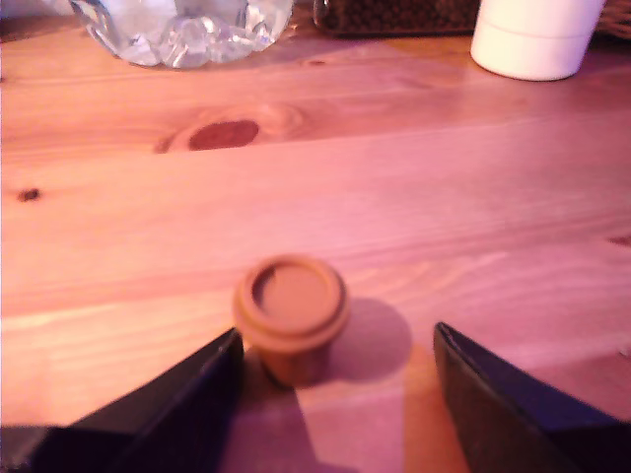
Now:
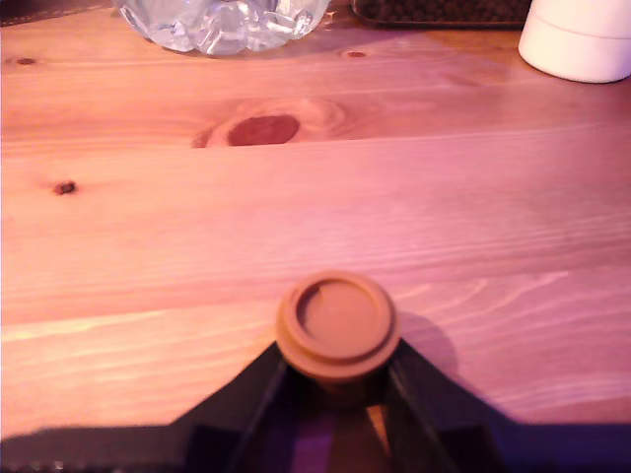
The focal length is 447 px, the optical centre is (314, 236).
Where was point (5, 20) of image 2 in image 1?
out of view
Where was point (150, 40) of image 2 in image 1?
[117, 57]
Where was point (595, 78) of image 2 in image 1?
[543, 76]
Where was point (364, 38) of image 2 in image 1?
[324, 48]
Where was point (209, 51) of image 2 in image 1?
[174, 65]
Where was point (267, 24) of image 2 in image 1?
[231, 37]
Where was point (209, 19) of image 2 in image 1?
[175, 34]
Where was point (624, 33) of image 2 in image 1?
[568, 32]
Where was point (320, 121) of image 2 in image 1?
[279, 125]
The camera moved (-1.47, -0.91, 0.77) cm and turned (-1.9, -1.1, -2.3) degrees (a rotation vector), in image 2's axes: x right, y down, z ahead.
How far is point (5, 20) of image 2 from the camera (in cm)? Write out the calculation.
Match in image 1: out of view, so can't triangulate
Estimated depth ≈ 32.3 cm
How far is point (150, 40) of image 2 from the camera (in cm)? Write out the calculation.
Match in image 1: (117, 57)
Lens distortion: small
With the camera's turn undone = (117, 57) rotated by (1.9, 1.1, 2.3) degrees = (132, 33)
Parallax in x = 132 - 150 = -18 px
Pixels from centre = 132 - 314 = -182 px
Depth = (focal length * move right - pixels from centre * move ahead) / parallax = (447 * (-1.47) - (-182) * 0.77) / (-18) = (-657.09 - (-140.14)) / (-18) = -516.95 / (-18) = 28.7 cm
